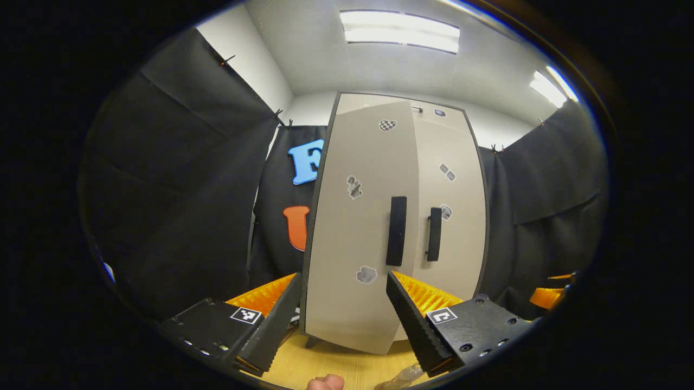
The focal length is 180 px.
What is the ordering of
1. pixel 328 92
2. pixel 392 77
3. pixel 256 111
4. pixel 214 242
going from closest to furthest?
pixel 214 242 < pixel 256 111 < pixel 392 77 < pixel 328 92

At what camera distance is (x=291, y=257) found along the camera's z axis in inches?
34.15

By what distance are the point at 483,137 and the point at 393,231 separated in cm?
173.9

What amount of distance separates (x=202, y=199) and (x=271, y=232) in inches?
17.52

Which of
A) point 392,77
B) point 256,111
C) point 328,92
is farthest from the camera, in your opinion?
point 328,92

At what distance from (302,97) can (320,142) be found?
1.587m

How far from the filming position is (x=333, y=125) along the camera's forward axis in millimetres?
444

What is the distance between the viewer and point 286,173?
1036mm

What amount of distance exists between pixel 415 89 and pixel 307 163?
77.11 inches

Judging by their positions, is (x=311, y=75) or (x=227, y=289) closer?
(x=227, y=289)

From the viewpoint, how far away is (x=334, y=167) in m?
0.398

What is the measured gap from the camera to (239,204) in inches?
31.94

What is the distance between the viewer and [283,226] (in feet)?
3.012

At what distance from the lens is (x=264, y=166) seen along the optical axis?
1036 mm

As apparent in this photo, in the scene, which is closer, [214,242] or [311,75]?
[214,242]

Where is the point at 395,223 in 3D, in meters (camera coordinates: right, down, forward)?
(0.089, 0.052, 0.303)

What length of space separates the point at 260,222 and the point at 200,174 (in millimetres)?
480

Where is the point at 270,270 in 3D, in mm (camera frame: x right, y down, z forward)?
(-438, 475, 854)

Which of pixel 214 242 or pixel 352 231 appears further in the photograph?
pixel 214 242

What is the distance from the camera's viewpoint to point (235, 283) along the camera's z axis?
0.706 metres

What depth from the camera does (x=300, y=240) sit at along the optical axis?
2.929 feet

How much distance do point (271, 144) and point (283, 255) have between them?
33.48 inches

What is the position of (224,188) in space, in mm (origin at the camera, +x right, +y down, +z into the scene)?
(-608, -57, 710)
